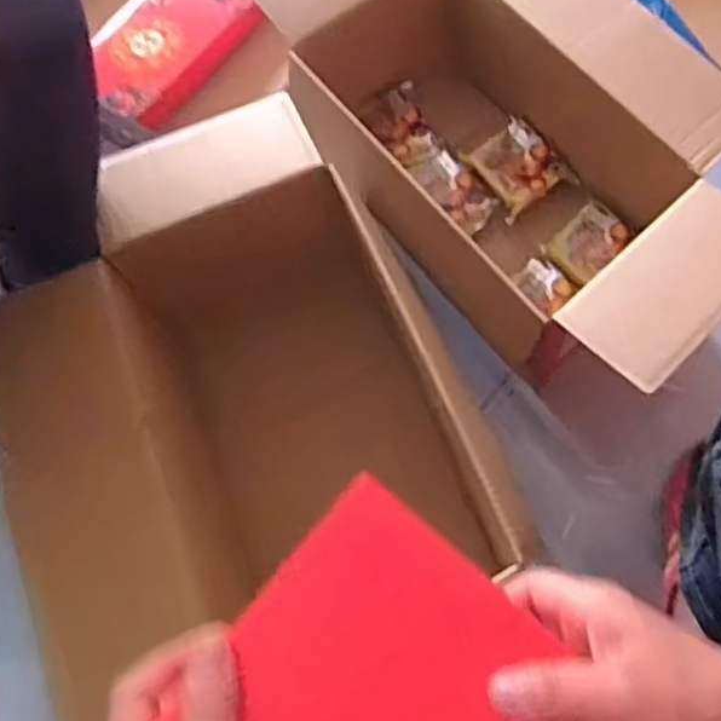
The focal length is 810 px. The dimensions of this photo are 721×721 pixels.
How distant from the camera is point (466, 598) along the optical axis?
414mm

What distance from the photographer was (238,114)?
0.793 m

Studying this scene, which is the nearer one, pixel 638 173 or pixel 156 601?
pixel 156 601

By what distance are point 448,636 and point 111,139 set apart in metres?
0.753

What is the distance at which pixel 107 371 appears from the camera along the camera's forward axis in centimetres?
70.9

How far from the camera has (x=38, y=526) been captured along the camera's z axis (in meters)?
0.669

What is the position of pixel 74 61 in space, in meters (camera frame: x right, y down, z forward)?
(-0.222, -0.240, 0.652)

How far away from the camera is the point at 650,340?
0.662 meters

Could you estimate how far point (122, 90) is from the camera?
100.5cm

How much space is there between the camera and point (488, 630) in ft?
1.349

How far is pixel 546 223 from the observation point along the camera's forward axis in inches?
35.33

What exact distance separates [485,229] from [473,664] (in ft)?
1.910

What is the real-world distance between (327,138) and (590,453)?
1.407ft

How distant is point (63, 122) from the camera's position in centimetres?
67.2

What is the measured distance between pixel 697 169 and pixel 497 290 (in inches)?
8.97

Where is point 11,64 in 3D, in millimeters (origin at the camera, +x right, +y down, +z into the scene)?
(-255, -225, 625)

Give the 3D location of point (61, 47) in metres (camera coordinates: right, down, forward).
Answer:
(-0.228, -0.246, 0.640)

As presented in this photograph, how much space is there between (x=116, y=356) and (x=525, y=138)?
0.509m

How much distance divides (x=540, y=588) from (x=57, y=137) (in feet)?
1.660
